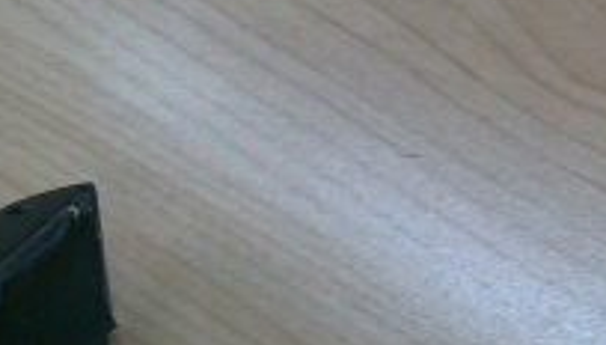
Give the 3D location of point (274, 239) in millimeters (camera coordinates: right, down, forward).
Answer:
(-4, 11, 107)

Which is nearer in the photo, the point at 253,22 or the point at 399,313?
the point at 399,313

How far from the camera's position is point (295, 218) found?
0.11m

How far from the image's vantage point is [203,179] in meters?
0.11

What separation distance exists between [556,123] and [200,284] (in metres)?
0.07

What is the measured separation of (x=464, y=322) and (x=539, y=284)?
13mm

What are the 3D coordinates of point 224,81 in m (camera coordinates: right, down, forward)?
(-0.014, -0.017, 0.120)

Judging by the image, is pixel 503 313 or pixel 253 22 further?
pixel 253 22

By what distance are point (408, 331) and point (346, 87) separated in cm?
4.5

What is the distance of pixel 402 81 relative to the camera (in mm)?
116

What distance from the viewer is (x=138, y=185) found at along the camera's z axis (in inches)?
4.48

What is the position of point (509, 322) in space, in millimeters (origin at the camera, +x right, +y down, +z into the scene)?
(32, 23, 97)

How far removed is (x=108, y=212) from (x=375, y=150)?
0.153ft

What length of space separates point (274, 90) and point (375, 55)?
20 millimetres

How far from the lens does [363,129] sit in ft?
0.37

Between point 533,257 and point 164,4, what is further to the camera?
point 164,4

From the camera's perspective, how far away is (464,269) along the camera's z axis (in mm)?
101

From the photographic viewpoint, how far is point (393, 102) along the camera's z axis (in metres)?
0.11

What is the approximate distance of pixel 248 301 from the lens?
104 millimetres

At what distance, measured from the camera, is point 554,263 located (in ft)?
0.33
